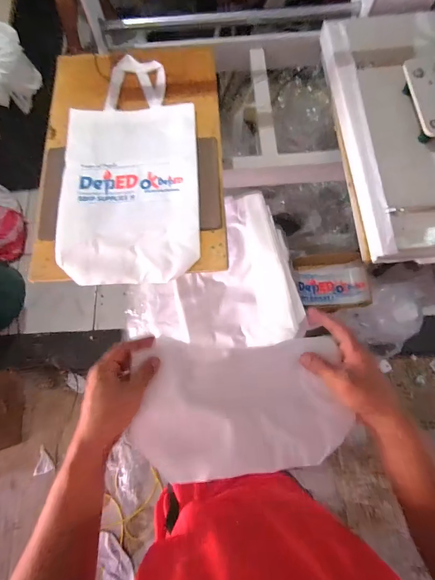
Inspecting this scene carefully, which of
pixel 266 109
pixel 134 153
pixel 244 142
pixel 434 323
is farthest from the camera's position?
pixel 434 323

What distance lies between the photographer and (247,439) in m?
0.36

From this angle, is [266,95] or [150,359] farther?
[266,95]

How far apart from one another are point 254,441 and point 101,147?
666 mm

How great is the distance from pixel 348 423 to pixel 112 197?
598 mm

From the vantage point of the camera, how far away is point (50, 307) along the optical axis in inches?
56.58

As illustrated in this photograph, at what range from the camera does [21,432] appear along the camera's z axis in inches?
55.67

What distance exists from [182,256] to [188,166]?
8.30 inches

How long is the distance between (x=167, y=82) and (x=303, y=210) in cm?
63.5

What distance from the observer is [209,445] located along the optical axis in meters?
0.36

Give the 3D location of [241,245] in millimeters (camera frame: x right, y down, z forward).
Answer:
(65, -120, 822)

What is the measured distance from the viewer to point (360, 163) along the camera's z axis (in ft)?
2.02

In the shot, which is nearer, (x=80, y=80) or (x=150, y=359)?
(x=150, y=359)

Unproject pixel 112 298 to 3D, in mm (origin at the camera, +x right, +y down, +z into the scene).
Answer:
(-524, 43, 1518)

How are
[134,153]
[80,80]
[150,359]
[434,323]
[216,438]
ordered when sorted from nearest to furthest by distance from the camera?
[216,438] → [150,359] → [134,153] → [80,80] → [434,323]

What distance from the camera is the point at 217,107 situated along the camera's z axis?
72.3 cm

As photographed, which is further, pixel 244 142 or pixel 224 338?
pixel 244 142

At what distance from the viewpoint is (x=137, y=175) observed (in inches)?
26.37

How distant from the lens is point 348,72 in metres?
0.69

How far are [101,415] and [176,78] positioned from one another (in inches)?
30.74

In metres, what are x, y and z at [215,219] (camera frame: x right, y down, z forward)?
(-0.004, -0.147, 0.638)

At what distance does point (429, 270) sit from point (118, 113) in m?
1.49

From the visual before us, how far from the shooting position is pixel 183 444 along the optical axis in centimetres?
36.3
